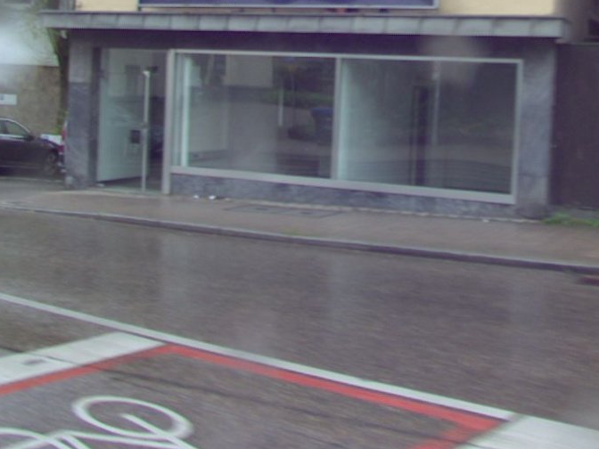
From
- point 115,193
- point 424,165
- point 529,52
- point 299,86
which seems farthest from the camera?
point 299,86

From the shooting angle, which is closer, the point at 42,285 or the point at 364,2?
the point at 364,2

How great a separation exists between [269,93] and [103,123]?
4614 mm

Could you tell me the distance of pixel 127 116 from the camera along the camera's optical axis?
1677cm

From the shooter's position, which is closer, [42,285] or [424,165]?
[424,165]

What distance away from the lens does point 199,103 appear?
15705 millimetres

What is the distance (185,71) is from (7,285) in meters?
14.5

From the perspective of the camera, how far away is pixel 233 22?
1374 centimetres

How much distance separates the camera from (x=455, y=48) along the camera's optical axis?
41.9 ft

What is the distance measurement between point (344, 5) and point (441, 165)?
5842 mm

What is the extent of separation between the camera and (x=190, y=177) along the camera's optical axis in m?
15.0

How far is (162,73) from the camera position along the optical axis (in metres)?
17.5

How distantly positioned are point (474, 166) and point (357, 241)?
26.9ft

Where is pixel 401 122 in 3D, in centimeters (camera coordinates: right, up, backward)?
(188, 182, -1622)

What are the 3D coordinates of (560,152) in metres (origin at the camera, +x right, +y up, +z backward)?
(3.72, 1.00, -12.55)

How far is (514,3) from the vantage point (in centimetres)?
1241

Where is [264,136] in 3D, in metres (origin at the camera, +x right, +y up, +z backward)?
(-0.78, 1.91, -19.73)

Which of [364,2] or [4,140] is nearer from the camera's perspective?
[364,2]

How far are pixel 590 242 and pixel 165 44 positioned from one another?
25.8 feet

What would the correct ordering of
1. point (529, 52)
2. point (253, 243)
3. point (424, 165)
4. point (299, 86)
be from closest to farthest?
point (253, 243) → point (529, 52) → point (424, 165) → point (299, 86)

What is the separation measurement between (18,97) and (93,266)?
1254 centimetres

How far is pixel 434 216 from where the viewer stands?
13.2 metres

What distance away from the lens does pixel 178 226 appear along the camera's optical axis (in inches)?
466
